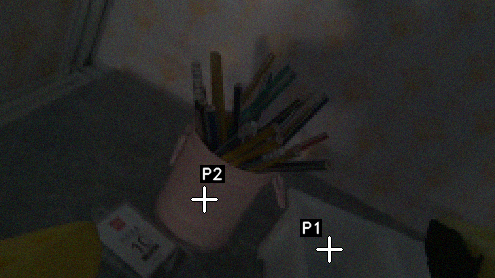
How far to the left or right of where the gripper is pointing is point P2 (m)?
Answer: 0.052 left
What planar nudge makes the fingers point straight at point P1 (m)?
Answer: 0.080 right / 0.238 down
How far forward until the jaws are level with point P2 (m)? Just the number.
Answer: 0.166
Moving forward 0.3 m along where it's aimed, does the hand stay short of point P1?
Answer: no
